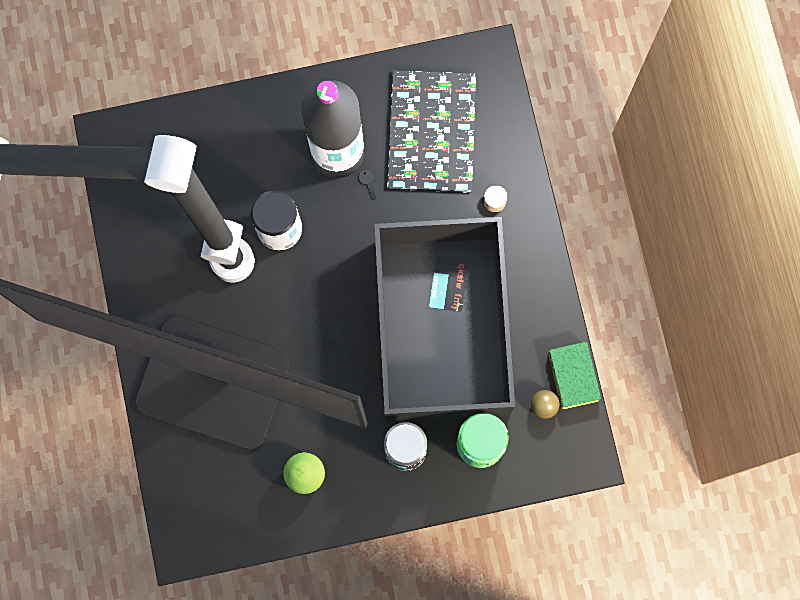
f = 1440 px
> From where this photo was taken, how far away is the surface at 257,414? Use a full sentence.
The scene depth at the surface at 257,414 is 232 centimeters.
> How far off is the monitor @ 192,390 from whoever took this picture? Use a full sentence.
The monitor @ 192,390 is at a depth of 233 centimeters.
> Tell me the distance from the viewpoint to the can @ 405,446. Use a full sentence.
From where the picture was taken, the can @ 405,446 is about 220 centimeters away.
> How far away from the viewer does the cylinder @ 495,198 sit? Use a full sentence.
The estimated depth of the cylinder @ 495,198 from the camera is 237 centimeters.
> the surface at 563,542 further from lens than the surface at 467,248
yes
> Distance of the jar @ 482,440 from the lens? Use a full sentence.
Along the camera's viewing axis, the jar @ 482,440 is 220 centimeters out.
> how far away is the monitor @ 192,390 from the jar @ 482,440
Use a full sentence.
As the crow flies, the jar @ 482,440 to the monitor @ 192,390 is 48 centimeters.
